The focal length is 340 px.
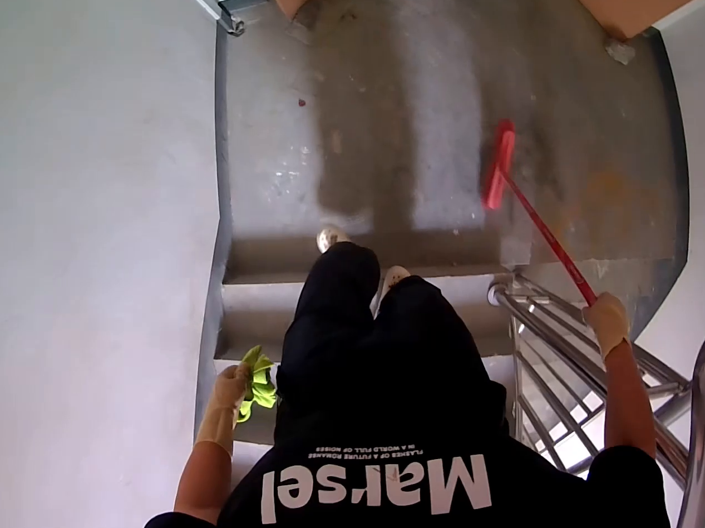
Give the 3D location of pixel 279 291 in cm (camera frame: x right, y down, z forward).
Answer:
(-28.5, 11.1, 132.5)

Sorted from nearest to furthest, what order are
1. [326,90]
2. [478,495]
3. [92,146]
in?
[478,495] < [92,146] < [326,90]

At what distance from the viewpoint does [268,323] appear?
4.633 ft

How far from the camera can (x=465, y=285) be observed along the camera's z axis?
125.3 cm

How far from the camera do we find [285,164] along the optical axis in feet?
4.575

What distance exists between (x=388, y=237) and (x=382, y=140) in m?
0.409

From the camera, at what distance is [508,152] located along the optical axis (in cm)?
113.3

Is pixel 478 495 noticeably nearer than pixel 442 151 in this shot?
Yes

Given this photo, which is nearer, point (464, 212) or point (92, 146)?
point (92, 146)

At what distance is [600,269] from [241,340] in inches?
75.53

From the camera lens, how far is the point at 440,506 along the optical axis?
170 mm

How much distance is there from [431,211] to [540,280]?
28.64 inches

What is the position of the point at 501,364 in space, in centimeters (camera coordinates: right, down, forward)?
(54.7, 36.2, 112.9)

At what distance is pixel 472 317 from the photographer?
4.216ft

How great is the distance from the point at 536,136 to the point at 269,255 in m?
1.310

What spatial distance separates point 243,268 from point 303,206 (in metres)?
0.372

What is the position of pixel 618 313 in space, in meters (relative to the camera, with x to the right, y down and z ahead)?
(0.413, 0.076, 0.404)

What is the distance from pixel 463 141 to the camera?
1.362 meters

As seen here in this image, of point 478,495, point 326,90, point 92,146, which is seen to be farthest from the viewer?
point 326,90

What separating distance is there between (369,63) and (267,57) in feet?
1.506

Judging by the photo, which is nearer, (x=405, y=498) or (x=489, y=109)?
(x=405, y=498)

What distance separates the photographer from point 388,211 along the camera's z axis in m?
1.412

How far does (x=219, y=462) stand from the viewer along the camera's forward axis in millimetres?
394
